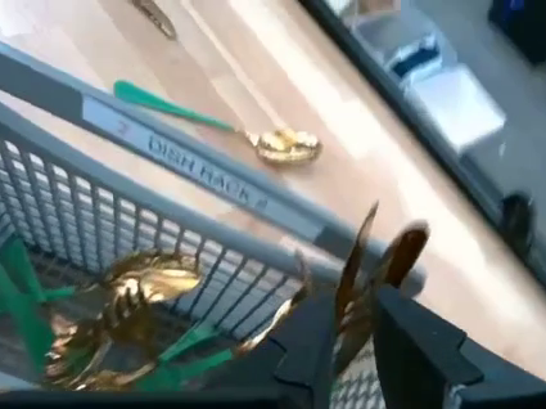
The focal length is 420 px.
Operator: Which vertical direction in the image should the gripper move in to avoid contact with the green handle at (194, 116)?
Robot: Down
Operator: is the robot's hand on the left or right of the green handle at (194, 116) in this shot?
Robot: Right
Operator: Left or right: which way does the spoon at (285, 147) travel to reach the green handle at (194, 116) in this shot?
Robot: Left
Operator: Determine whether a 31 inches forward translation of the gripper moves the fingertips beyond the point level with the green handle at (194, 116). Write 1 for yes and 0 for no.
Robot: 1
